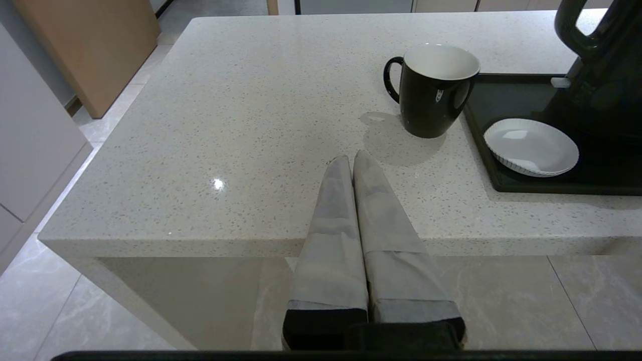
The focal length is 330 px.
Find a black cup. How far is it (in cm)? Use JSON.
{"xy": [440, 66], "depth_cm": 42.4}
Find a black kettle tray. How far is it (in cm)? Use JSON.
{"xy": [511, 96], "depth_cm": 49.8}
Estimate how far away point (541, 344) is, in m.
0.99
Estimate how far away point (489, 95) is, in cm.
50.0
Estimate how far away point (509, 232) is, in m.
0.34
